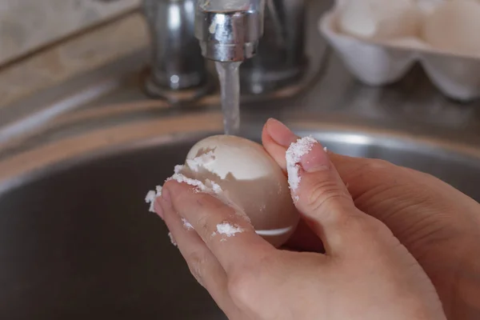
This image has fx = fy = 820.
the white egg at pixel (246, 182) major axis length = 0.05m.
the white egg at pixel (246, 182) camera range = 0.33m.
